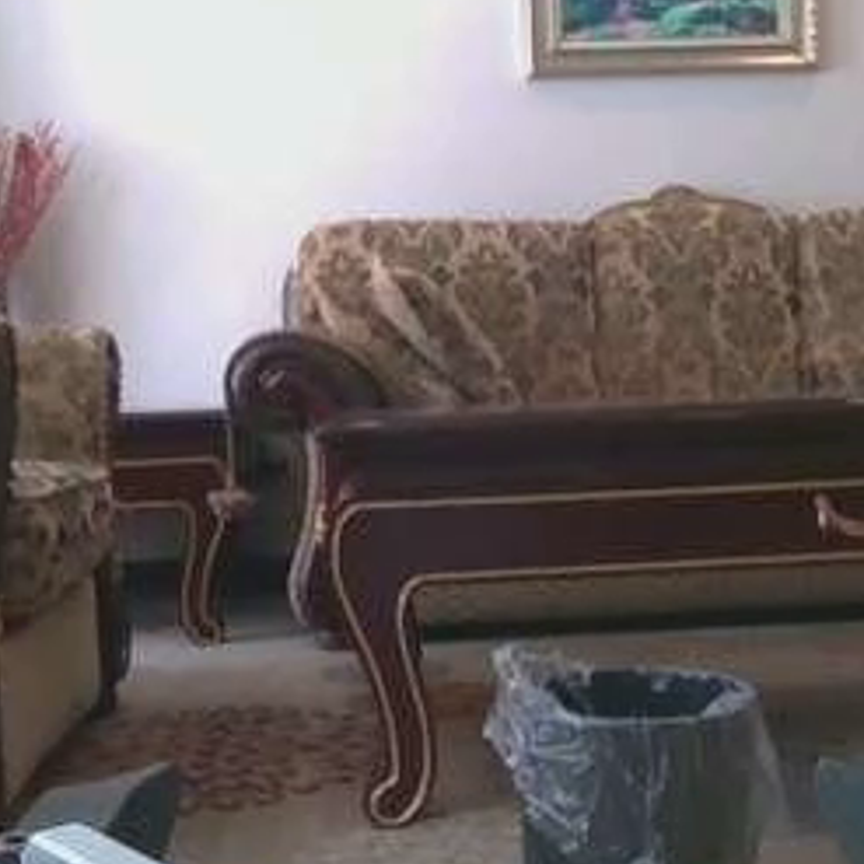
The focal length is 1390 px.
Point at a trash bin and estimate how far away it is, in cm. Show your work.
Position in the image: (641, 767)
Opposite edges: (512, 774), (774, 774)
Span in the image = 774 - 512 = 262 px
Actual span ≈ 23.0 cm
Distance = focal length · actual span / span in the image = 1390 · 23.0 / 262 = 122.0 cm
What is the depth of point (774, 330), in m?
3.515
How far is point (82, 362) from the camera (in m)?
2.315
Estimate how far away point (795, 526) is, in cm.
174.0
